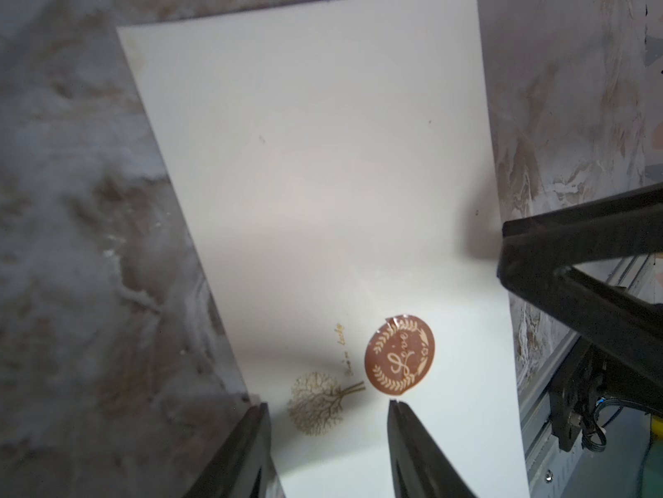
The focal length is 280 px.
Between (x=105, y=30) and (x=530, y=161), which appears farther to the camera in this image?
(x=530, y=161)

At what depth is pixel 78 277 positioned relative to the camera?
0.07 metres

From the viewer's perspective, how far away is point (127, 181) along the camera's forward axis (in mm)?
73

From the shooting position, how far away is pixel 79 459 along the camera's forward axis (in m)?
0.07

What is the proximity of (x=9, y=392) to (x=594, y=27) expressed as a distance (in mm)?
425

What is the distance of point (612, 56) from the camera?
0.29 meters

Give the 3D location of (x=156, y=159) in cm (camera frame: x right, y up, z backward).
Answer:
(-4.8, 2.3, -7.6)

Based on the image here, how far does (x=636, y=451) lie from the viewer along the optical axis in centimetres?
45.6

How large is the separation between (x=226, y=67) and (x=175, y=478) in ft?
0.38

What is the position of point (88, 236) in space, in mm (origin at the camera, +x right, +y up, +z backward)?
(-60, 3, -69)

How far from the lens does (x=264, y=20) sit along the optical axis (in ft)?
0.29

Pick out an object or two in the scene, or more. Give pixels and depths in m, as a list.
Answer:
- seal (399, 354): 0.120 m

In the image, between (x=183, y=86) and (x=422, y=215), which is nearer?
(x=183, y=86)

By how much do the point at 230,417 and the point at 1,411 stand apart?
5.2 cm

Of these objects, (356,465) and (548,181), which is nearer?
(356,465)

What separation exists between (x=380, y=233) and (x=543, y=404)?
236 mm

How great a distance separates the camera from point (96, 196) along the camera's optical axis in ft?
0.23

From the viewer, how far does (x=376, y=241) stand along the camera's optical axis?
0.349ft
